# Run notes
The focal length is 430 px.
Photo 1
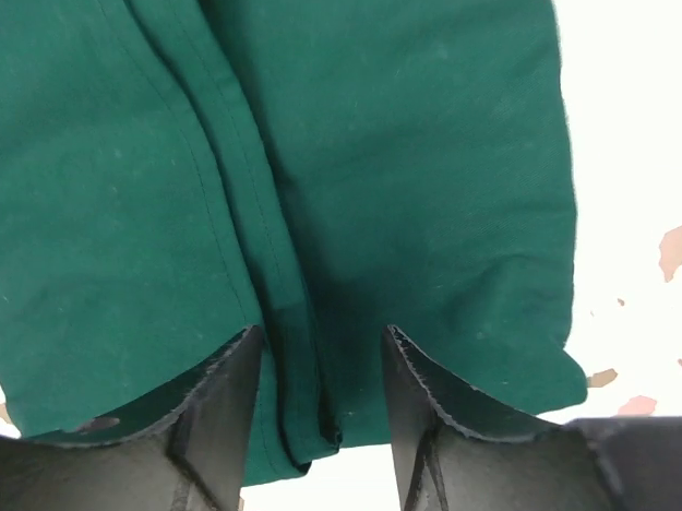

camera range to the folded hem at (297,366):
15 centimeters
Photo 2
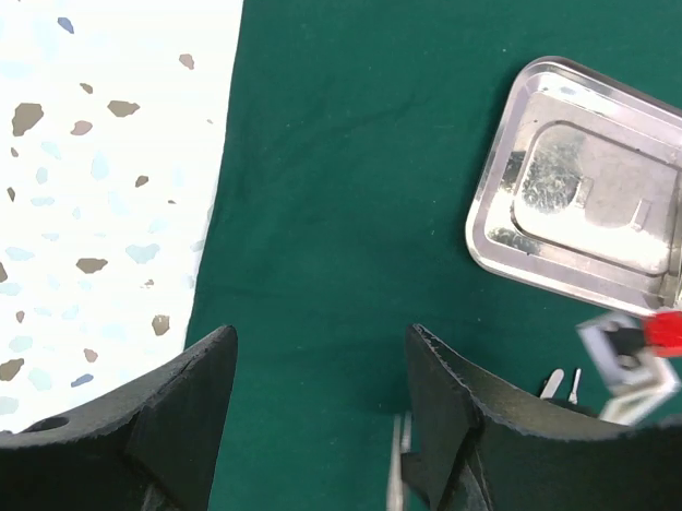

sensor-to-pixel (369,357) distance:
33 centimeters
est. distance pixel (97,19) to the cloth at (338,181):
18 centimeters
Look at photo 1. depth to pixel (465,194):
15 centimeters
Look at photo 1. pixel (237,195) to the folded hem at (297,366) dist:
7 centimeters
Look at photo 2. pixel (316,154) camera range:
30 centimeters
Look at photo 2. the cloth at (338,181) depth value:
31 centimeters
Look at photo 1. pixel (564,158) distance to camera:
15 centimeters
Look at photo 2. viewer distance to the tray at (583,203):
34 centimeters
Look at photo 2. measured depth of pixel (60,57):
27 centimeters
